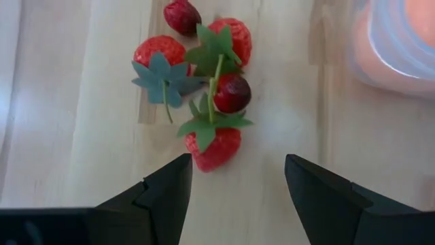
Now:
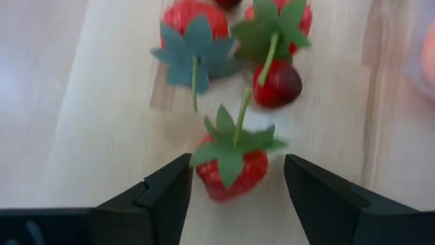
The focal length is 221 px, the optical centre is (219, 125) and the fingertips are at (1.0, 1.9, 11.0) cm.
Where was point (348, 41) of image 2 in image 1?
[295, 44]
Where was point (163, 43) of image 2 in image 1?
[138, 74]
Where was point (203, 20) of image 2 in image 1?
[160, 54]
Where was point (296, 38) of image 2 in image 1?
[234, 56]
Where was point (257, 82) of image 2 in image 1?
[213, 93]
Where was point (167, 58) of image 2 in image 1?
[145, 84]
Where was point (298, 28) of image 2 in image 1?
[232, 50]
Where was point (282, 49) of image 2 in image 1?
[231, 63]
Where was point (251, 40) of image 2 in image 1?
[203, 62]
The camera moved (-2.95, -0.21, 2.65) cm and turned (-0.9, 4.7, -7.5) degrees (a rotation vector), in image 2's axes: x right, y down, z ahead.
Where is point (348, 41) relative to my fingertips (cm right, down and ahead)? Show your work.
Match in image 1: (295, 44)
Lens distortion: small
Without the rotation = (295, 44) rotated by (0.9, -4.7, 7.5) degrees = (285, 51)
Disparity in x = 285 − 348 = -63 px
Pixels from centre = 285 − 219 = 66 px
Depth = (focal length × move right − pixels from centre × move ahead) ÷ disparity = (221 × (-2.95) − 66 × 2.65) ÷ (-63) = (-651.95 − 174.9) ÷ (-63) = -826.85 ÷ (-63) = 13.1 cm
Right of the camera ≈ 7.8 cm
Down from the camera ≈ -5.1 cm
From the fingertips = (right, down, depth) − fingertips = (7.8, -5.1, 13.1) − (1.0, 1.9, 11.0) = (6.8, -7.0, 2.1) cm
Is that point where the fingertips would close? no
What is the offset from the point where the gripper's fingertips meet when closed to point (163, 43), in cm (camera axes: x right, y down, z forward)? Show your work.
Match in image 1: (138, 74)
Lens distortion: small
Without the rotation = (138, 74) rotated by (0.9, -4.7, 7.5) degrees = (124, 57)
Disparity in x = 124 − 163 = -39 px
Pixels from centre = 124 − 219 = -95 px
Depth = (focal length × move right − pixels from centre × move ahead) ÷ disparity = (221 × (-2.95) − (-95) × 2.65) ÷ (-39) = (-651.95 − (-251.75)) ÷ (-39) = -400.2 ÷ (-39) = 10.3 cm
Right of the camera = (x − centre x) × depth ÷ focal length = (163 − 219) × 10.3 ÷ 221 = -2.6 cm
Down from the camera = (y − centre y) × depth ÷ focal length = (43 − 125) × 10.3 ÷ 221 = -3.8 cm
From the fingertips = (right, down, depth) − fingertips = (-2.6, -3.8, 10.3) − (1.0, 1.9, 11.0) = (-3.6, -5.7, -0.7) cm
Is that point where the fingertips would close? no
